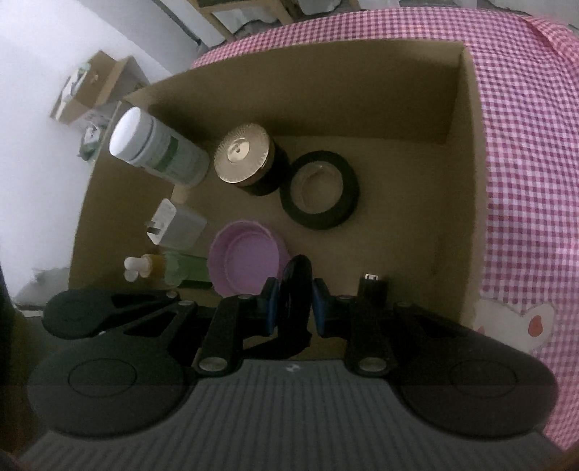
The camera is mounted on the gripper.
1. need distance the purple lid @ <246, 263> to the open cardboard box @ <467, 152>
~7.5 in
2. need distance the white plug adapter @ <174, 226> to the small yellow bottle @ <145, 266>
~2.4 in
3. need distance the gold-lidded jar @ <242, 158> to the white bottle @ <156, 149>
~3.4 in
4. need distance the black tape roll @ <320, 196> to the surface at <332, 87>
~3.8 in
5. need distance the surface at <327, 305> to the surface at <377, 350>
~1.5 in
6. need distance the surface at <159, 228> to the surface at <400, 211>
~8.6 in
